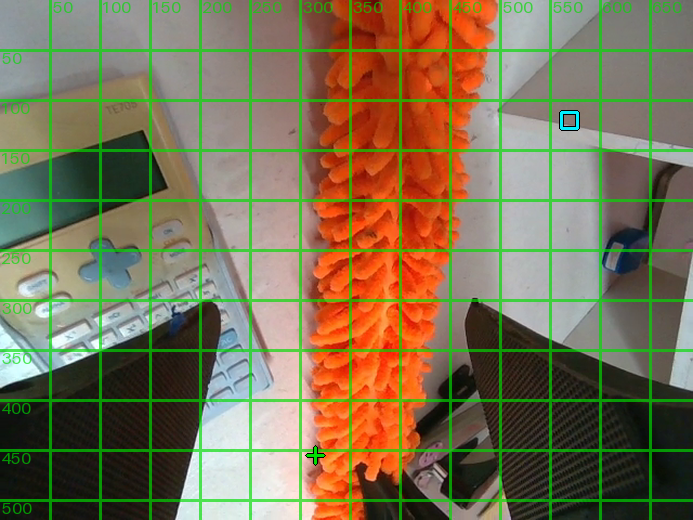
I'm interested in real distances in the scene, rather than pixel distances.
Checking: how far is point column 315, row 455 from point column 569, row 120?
10.6 inches
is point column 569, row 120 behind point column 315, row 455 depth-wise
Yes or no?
no
